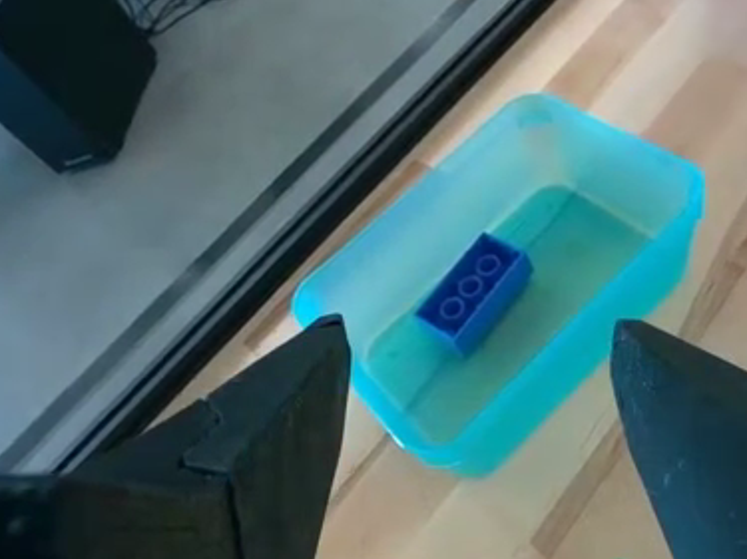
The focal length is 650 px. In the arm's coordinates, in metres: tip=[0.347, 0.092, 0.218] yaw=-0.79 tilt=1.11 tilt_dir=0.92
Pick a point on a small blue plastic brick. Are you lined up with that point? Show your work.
Small blue plastic brick: pixel (469, 303)
Spot straight below the gripper: below the picture
Error right in the picture ≈ -0.040 m
Error up in the picture ≈ 0.148 m
Picture right, in the arm's axes = (cos(yaw), sin(yaw)) = (cos(-0.79), sin(-0.79)) = (0.704, -0.710)
Picture up, in the arm's axes = (-sin(yaw), cos(yaw)) = (0.710, 0.704)
Move = error right · picture right + error up · picture up = -0.040 · (0.704, -0.710) + 0.148 · (0.710, 0.704) = (0.077, 0.133) m
Goal = tip + move = (0.347, 0.092) + (0.077, 0.133) = (0.424, 0.225) m
Distance to move = √(0.077² + 0.133²) = 0.154 m
Lined up (within 0.02 m)? 0.154 ≥ 0.02, so no
